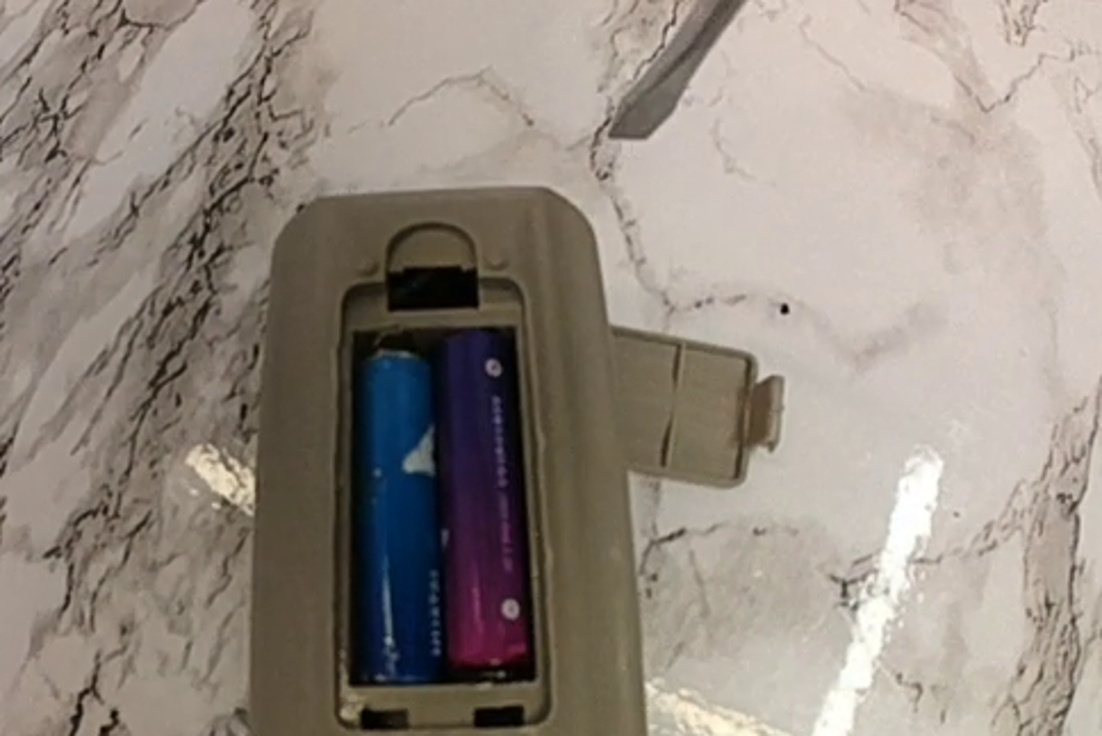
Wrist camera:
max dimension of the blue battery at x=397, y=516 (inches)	1.6
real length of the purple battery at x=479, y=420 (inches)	1.7
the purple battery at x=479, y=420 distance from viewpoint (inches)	3.7
